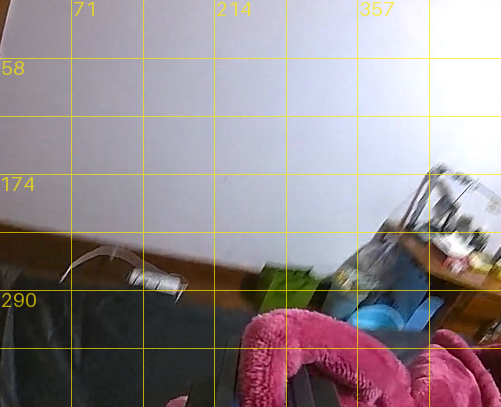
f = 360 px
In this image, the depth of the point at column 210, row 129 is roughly 5.1 feet.
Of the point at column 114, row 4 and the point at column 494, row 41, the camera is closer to the point at column 114, row 4.
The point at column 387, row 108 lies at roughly 5.3 feet from the camera.
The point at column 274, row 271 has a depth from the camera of 5.7 feet.
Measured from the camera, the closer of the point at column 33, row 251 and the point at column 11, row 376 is the point at column 11, row 376.
